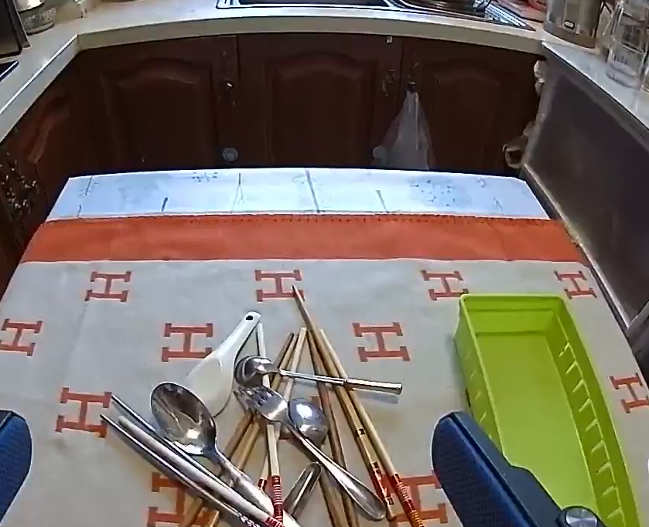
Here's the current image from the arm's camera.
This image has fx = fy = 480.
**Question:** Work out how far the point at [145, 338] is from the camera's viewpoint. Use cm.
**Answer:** Maybe 40.8 cm.

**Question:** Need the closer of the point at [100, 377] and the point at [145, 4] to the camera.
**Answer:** That's the point at [100, 377].

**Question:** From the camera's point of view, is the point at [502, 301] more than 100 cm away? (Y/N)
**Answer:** N.

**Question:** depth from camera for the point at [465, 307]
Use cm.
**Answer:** I'd estimate 40.8 cm.

